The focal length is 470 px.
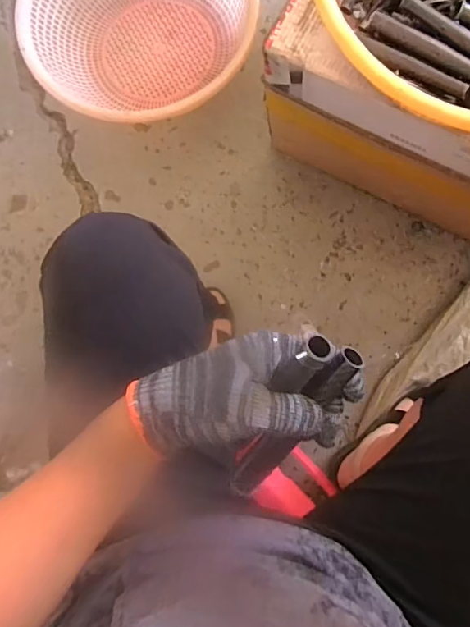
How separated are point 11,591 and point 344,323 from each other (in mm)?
619

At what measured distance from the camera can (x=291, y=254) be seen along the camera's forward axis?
0.836m

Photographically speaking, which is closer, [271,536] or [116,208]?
[271,536]

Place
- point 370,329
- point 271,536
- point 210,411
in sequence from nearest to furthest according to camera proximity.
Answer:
point 210,411
point 271,536
point 370,329

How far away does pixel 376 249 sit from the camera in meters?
0.821

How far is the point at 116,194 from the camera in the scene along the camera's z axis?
889 millimetres

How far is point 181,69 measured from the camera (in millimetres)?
887

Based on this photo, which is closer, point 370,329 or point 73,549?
point 73,549

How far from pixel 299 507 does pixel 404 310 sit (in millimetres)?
396

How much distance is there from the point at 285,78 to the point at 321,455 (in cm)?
59.3

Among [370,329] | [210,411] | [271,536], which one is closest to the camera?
[210,411]

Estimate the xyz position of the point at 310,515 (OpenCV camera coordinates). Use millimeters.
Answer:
(87, 217, 548)

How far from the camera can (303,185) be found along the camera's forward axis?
0.849 meters

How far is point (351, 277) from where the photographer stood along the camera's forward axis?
82.5cm

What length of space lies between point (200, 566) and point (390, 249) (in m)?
0.620

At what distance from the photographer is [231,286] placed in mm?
855

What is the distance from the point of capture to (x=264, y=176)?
85.5cm

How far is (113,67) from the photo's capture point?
0.890 m

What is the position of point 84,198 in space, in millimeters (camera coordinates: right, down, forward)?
(-271, -218, 894)

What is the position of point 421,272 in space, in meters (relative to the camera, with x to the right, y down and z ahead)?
(0.334, -0.075, 0.806)

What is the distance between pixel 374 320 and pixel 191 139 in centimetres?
47.7

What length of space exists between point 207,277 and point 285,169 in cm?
24.7
